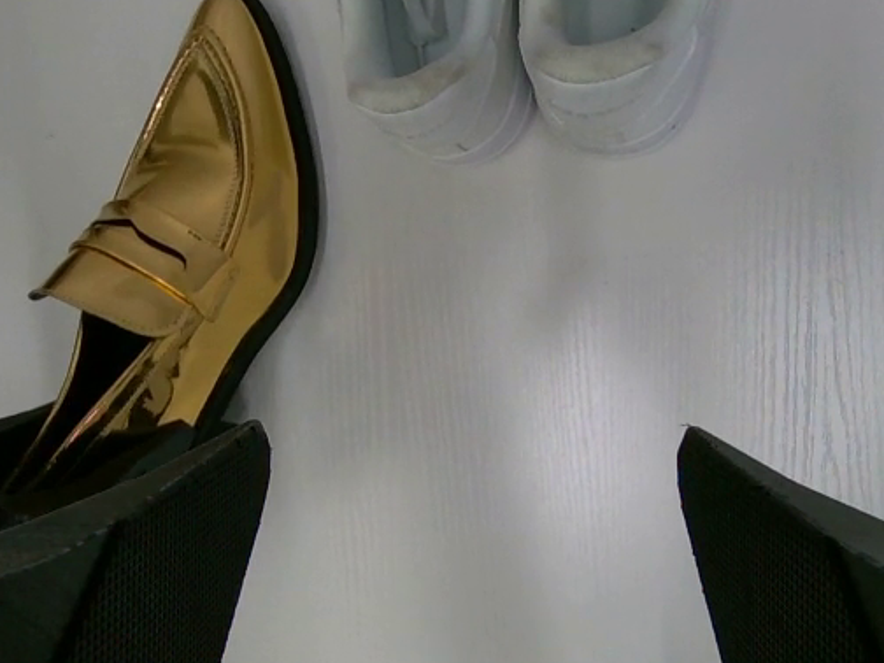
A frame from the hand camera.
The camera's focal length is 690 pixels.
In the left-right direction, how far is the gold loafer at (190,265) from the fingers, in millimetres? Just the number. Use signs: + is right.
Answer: -137
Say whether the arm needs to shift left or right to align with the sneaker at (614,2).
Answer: right
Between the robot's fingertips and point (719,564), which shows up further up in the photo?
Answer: The robot's fingertips.
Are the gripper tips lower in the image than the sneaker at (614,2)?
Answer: Yes.
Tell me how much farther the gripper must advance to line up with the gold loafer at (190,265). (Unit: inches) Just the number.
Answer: 6.2
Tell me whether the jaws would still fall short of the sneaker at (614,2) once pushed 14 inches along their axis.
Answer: No.
